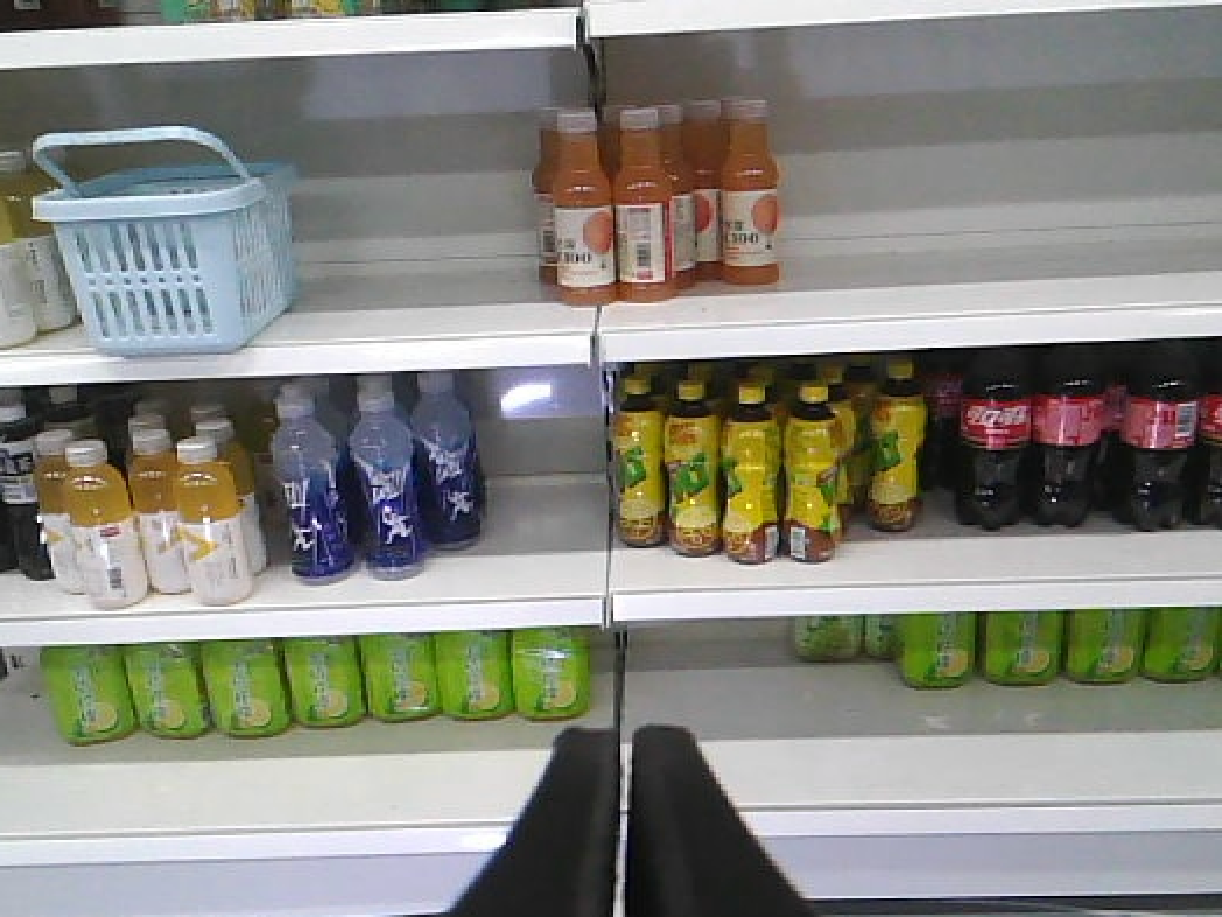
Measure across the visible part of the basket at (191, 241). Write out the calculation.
True size: about 24.7 cm
Endpoints: (57, 241), (290, 241)
Apparent size = 290 - 57 = 233 px
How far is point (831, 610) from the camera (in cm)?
129.2
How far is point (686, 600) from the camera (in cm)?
128.9
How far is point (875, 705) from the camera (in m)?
1.525
